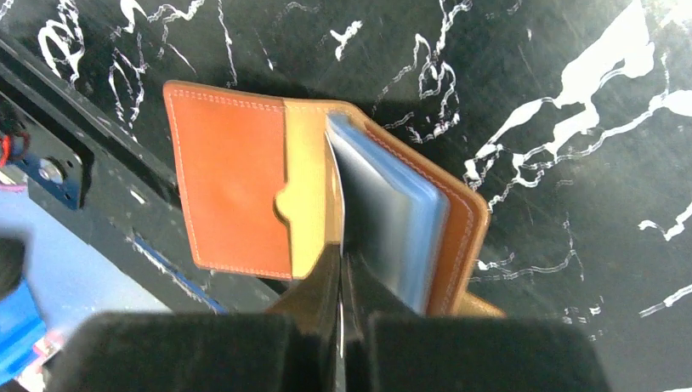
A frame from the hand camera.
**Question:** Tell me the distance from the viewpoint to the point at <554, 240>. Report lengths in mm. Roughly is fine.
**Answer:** ~146 millimeters

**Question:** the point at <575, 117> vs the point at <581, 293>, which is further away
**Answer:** the point at <581, 293>

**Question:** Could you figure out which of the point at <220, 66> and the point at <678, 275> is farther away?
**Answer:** the point at <220, 66>

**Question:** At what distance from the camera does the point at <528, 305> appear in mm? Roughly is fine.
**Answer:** ~168 millimeters

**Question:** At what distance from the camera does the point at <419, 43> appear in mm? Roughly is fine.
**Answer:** ~128 millimeters

